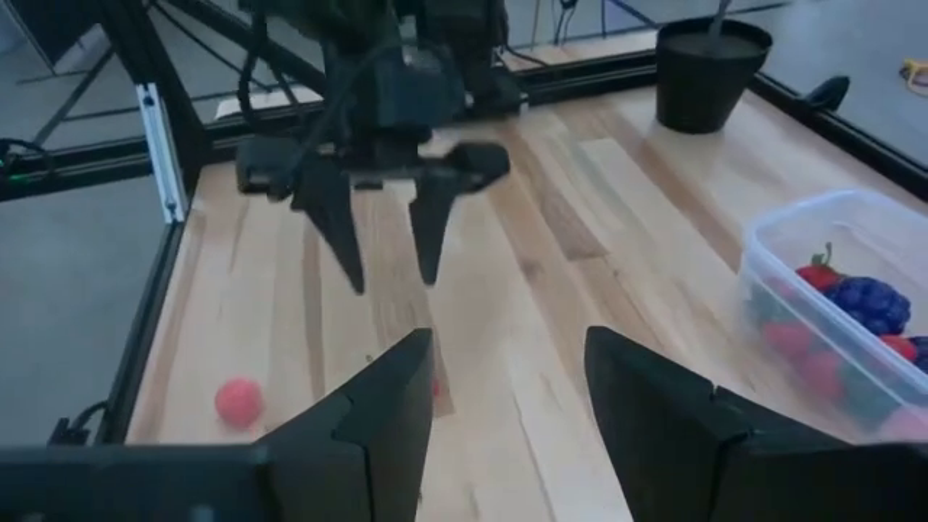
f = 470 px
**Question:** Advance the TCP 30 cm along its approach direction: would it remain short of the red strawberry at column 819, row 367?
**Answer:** No

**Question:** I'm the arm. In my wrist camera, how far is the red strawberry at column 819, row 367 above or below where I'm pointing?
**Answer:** Down 11.5 cm

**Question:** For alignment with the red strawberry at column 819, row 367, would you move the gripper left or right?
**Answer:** Right

